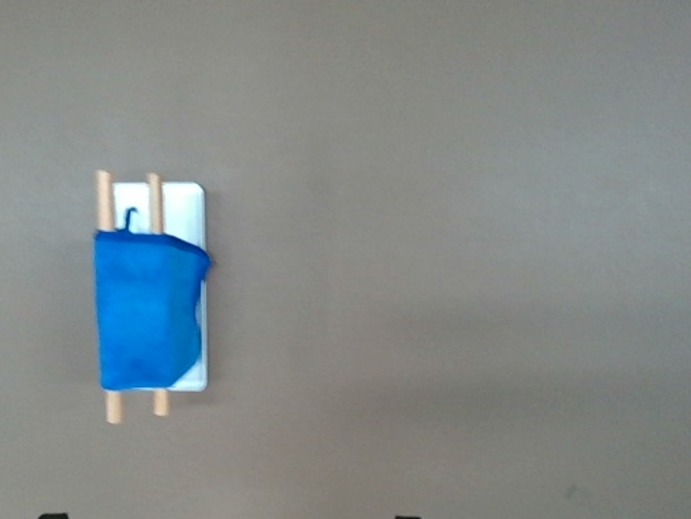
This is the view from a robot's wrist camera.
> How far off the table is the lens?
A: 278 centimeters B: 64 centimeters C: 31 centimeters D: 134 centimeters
B
